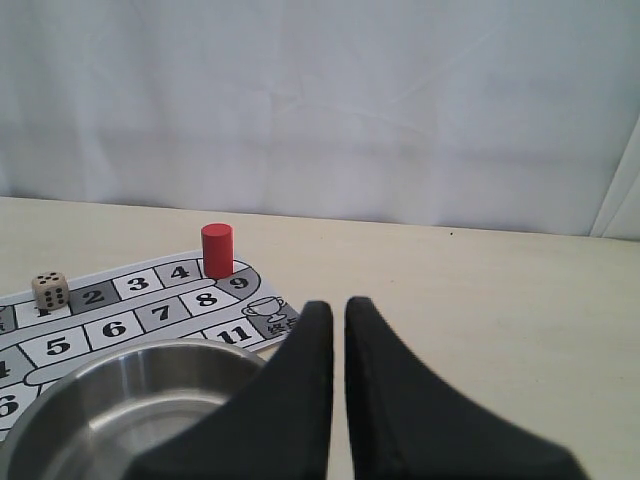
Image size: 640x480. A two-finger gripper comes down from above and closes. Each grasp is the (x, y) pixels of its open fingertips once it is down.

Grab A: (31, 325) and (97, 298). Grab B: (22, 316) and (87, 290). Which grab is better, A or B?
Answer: B

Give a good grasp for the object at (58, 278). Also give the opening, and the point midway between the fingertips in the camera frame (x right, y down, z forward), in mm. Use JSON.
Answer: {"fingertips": [[23, 305], [81, 292]], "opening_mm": 52, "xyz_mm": [-268, 78, 500]}

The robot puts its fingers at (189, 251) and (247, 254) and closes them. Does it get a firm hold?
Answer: Yes

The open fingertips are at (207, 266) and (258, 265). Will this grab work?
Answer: No

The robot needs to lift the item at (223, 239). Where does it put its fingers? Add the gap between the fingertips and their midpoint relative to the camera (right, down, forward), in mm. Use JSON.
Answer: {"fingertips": [[193, 254], [242, 251]], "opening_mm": 55, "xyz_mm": [-116, 37, 565]}

